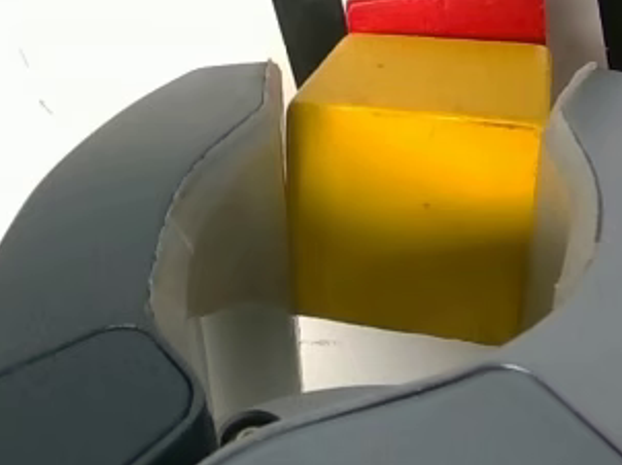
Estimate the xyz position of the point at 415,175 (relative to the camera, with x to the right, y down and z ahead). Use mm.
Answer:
(15, -9, 121)

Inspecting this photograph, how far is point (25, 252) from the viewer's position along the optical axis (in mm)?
86

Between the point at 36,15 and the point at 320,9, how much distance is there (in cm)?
8.3

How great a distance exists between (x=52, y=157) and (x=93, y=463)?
19.4cm

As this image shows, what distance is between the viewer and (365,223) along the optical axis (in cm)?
12.5

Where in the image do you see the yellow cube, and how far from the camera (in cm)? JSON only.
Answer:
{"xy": [412, 186], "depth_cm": 12.1}

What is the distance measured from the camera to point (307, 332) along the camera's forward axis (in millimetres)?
254

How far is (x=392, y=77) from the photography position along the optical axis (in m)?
0.133

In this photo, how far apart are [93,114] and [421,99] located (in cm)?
13.9

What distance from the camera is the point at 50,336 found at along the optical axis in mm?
76

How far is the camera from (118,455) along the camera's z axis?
0.066m

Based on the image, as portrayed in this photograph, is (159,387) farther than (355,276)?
No

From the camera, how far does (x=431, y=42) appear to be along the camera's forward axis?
0.502 ft

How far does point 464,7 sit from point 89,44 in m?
0.114

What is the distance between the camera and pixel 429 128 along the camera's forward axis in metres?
0.118

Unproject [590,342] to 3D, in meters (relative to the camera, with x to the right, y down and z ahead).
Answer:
(0.023, 0.009, 0.067)
